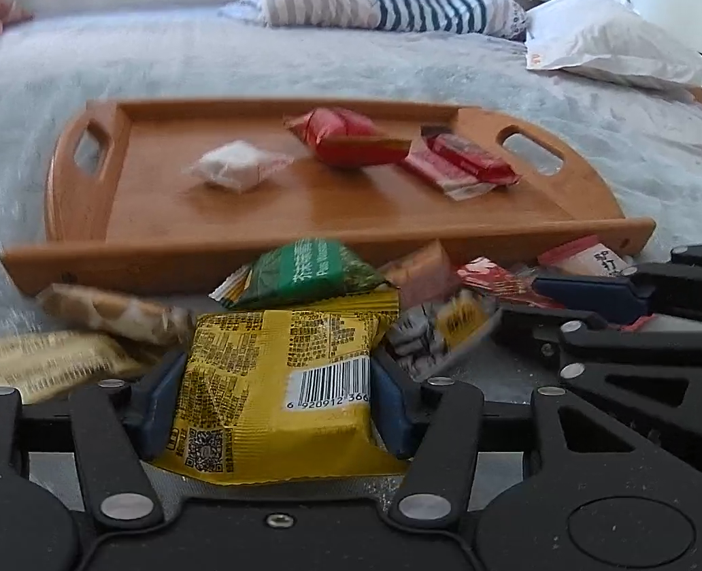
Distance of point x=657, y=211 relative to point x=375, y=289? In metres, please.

Around 0.334 metres, point to point.

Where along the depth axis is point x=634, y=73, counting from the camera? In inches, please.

It's 38.2 inches away.

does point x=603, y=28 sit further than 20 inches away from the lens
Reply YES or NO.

YES

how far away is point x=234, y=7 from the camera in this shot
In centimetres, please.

About 126.3 centimetres from the camera.

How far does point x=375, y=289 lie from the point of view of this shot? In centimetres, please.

Its depth is about 18.1 centimetres.

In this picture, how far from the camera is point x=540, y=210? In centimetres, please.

Maybe 33.6 centimetres.

